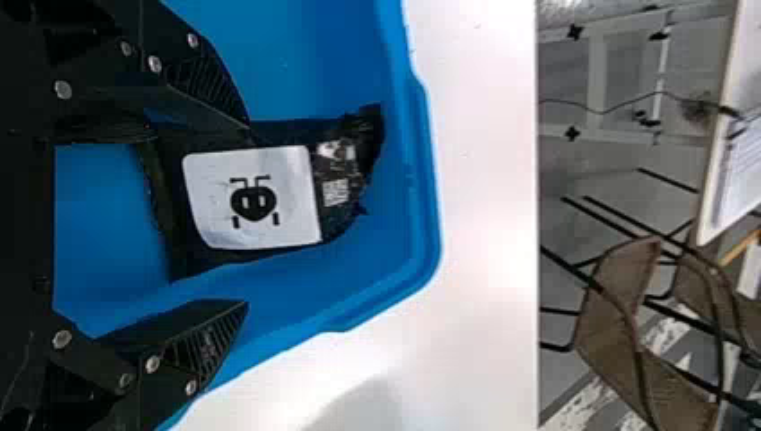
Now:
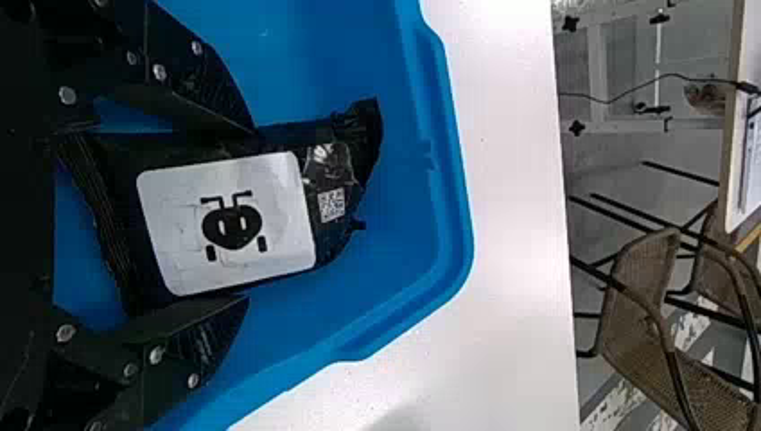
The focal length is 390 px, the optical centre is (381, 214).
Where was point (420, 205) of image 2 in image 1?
[401, 212]
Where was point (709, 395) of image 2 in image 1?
[673, 395]
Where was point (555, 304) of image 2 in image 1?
[521, 299]
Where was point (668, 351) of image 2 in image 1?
[637, 351]
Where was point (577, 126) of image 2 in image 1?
[573, 132]
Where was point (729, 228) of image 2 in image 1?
[702, 242]
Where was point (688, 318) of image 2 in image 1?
[667, 323]
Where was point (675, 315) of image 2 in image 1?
[655, 318]
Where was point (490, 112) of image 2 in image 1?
[474, 130]
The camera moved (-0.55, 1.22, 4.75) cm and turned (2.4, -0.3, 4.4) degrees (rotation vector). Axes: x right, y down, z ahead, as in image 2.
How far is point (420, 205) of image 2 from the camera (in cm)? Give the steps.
In image 1: (401, 212)
Lens distortion: small
Without the rotation = (401, 212) rotated by (-2.4, 0.3, -4.4) degrees = (403, 227)
Parallax in y = 227 − 205 = 22 px
Pixels from centre = 227 − 214 = 13 px
Depth = (focal length × move down − pixels from centre × move ahead) / parallax = (390 × 1.22 − 13 × 4.75) / 22 = (475.8 − 61.75) / 22 = 414.05 / 22 = 18.8 cm
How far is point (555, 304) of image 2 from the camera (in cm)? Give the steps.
In image 1: (521, 299)
Lens distortion: small
Without the rotation = (521, 299) rotated by (-2.4, 0.3, -4.4) degrees = (531, 305)
Parallax in x = 531 − 555 = -24 px
Pixels from centre = 531 − 381 = 150 px
Depth = (focal length × move right − pixels from centre × move ahead) / parallax = (390 × (-0.55) − 150 × 4.75) / (-24) = (-214.5 − 712.5) / (-24) = -927 / (-24) = 38.6 cm
